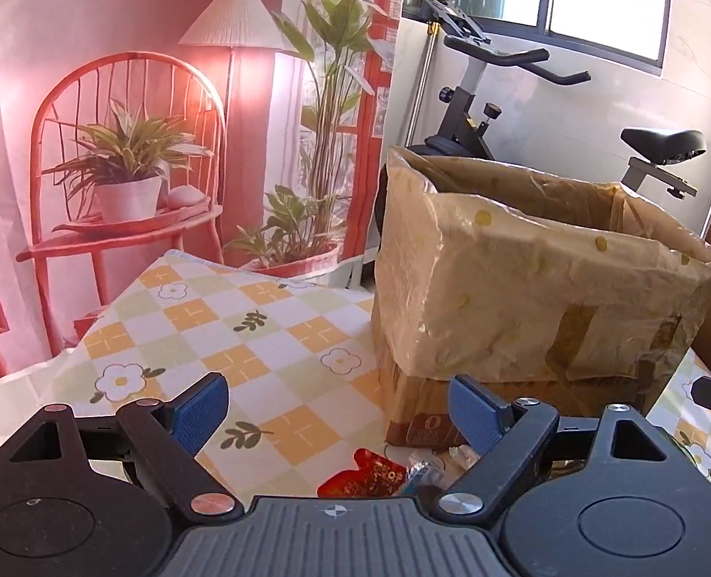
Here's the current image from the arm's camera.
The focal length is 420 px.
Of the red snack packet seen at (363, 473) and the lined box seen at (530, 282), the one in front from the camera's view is the lined box.
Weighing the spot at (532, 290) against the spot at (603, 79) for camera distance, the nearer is the spot at (532, 290).
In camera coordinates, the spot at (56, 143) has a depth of 0.571 meters.
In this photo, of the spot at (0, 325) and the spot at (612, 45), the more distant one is the spot at (612, 45).
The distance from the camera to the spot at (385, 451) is 0.357 meters.
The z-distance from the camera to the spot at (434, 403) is 0.327 meters.
